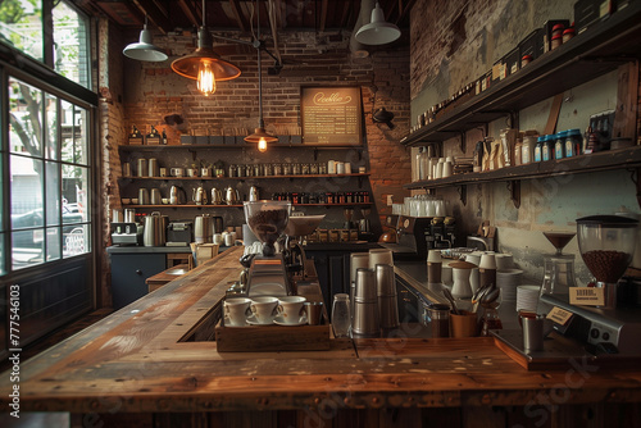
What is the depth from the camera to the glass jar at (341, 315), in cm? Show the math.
Edge pixels: (341, 293), (341, 337)
Actual size across the line of sight ≈ 17.1 cm
Apparent size = 337 - 293 = 44 px
Focal length ≈ 390 px
Distance = focal length · actual size / apparent size = 390 · 17.1 / 44 = 151.6 cm
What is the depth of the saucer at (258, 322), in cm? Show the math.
Edge pixels: (246, 320), (273, 320)
Actual size across the line of sight ≈ 9.2 cm
Apparent size = 273 - 246 = 27 px
Distance = focal length · actual size / apparent size = 390 · 9.2 / 27 = 132.9 cm
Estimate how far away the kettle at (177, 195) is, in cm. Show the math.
Edge pixels: (175, 185), (175, 204)
Actual size across the line of sight ≈ 28.5 cm
Apparent size = 204 - 185 = 19 px
Distance = focal length · actual size / apparent size = 390 · 28.5 / 19 = 585.0 cm
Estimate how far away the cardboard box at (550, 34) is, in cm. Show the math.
Edge pixels: (549, 19), (549, 50)
Actual size across the line of sight ≈ 16.5 cm
Apparent size = 50 - 19 = 31 px
Distance = focal length · actual size / apparent size = 390 · 16.5 / 31 = 207.6 cm
